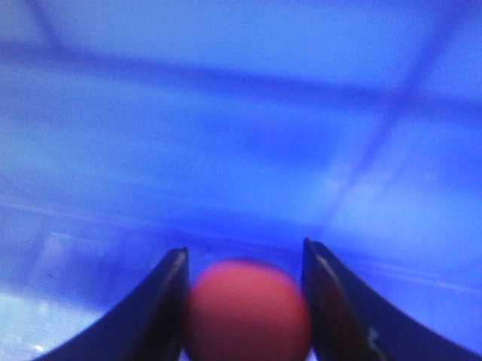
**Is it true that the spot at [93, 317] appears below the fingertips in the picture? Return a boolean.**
True

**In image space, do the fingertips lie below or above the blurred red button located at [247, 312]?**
Above

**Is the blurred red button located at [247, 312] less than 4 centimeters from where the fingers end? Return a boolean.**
True

